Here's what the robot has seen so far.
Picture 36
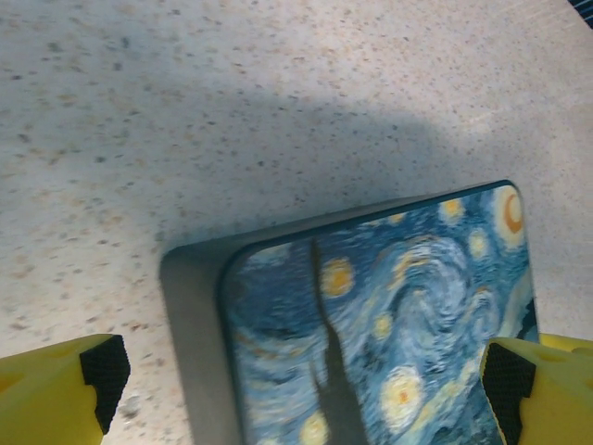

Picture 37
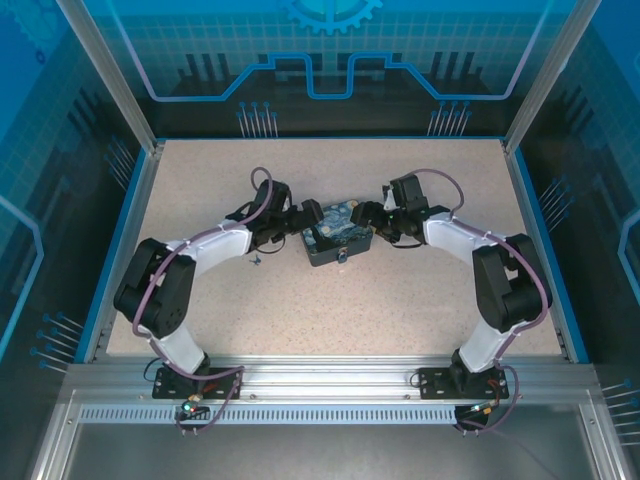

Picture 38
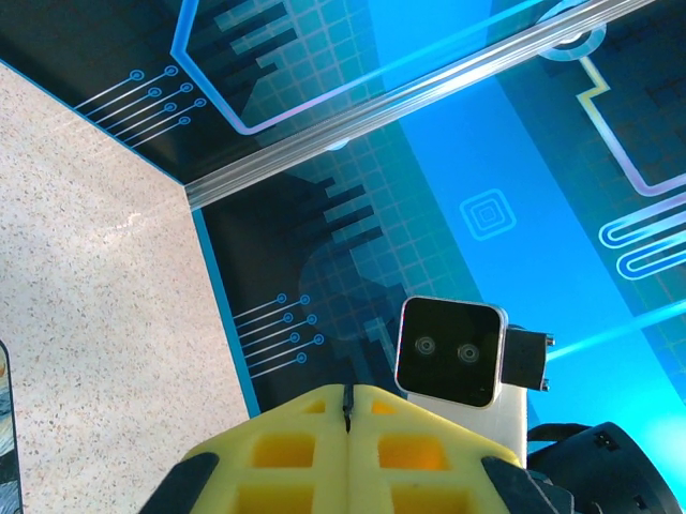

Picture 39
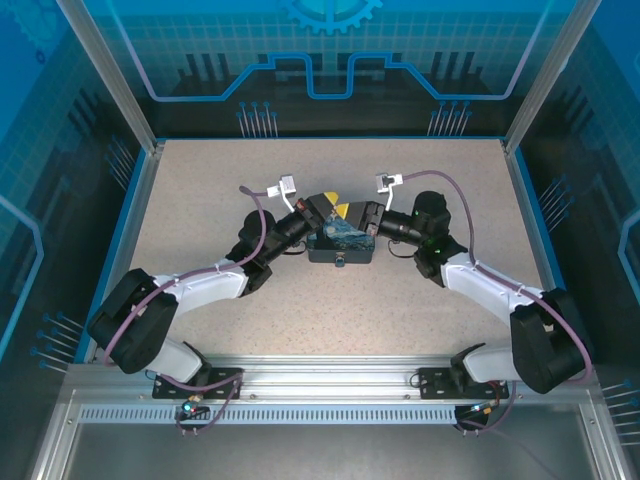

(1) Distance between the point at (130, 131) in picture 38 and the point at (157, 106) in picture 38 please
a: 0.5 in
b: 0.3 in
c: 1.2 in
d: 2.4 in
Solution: d
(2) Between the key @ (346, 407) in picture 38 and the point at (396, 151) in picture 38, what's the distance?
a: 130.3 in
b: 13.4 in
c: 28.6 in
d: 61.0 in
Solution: c
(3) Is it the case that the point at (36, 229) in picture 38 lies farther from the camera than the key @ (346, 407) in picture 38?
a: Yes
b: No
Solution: a
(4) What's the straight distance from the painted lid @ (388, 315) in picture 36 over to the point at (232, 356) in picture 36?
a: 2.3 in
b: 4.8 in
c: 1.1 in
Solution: a
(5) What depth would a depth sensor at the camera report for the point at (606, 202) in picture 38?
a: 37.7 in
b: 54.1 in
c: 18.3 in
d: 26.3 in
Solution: d
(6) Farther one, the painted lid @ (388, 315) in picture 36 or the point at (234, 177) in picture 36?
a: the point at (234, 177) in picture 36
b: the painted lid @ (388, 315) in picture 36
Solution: a
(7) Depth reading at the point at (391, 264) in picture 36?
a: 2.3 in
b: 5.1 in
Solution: b
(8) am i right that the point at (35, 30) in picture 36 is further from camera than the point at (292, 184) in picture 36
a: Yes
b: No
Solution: b
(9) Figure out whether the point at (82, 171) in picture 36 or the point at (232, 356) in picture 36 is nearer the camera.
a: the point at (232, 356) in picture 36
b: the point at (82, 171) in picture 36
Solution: a
